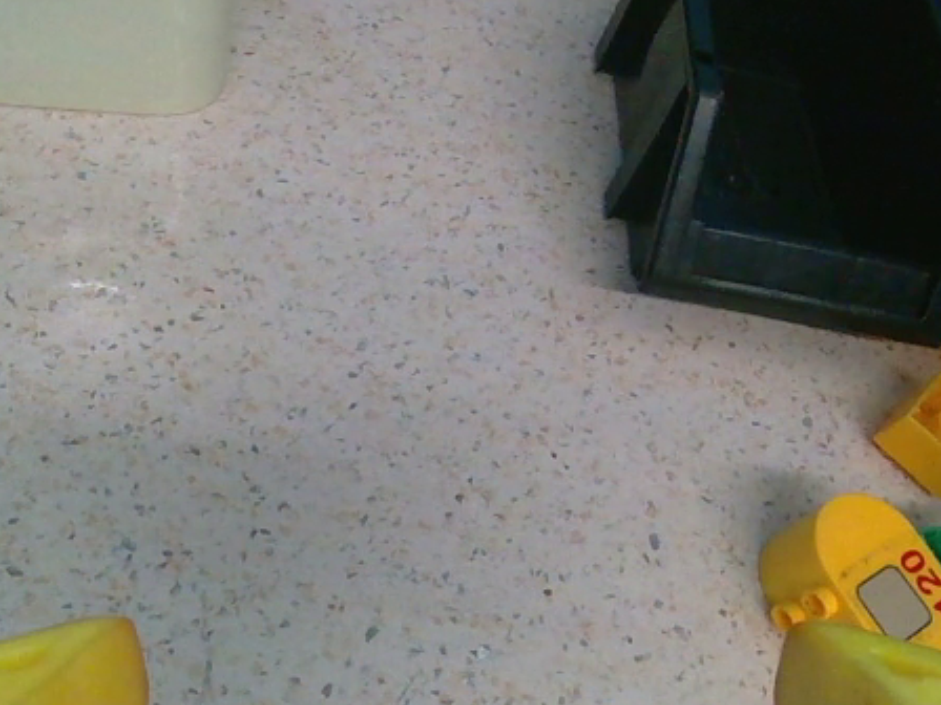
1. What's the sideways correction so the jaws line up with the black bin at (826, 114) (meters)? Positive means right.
+0.168
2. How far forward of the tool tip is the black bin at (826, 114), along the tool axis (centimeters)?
32.3
